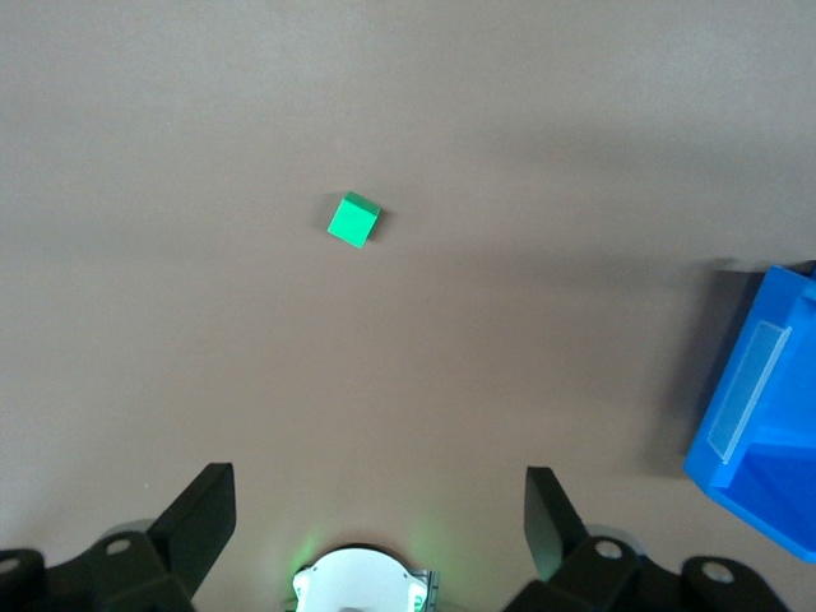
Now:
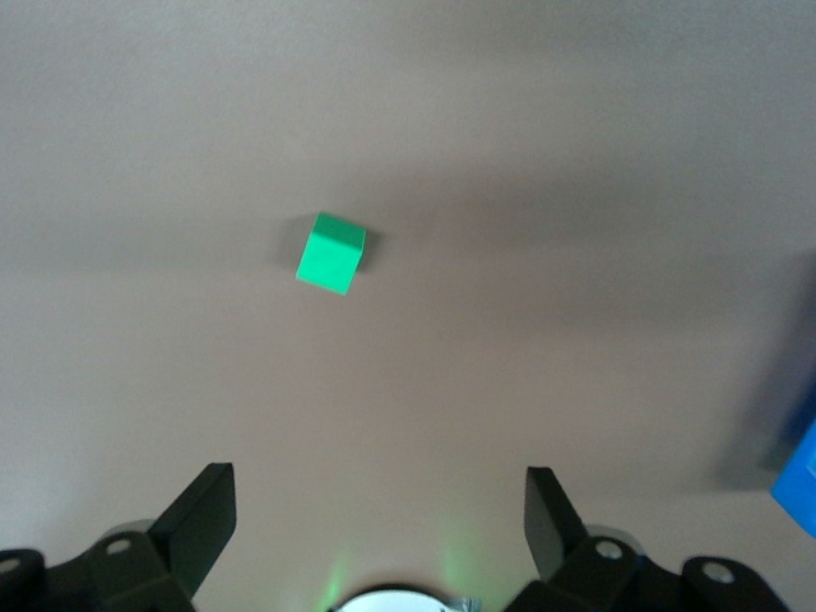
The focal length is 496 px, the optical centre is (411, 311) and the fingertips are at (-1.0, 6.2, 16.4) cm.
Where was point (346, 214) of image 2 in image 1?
[368, 195]
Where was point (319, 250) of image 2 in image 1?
[347, 212]
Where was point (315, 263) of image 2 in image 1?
[342, 221]
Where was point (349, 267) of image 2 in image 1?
[366, 226]
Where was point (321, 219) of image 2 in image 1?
[350, 194]
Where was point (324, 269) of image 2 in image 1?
[348, 227]
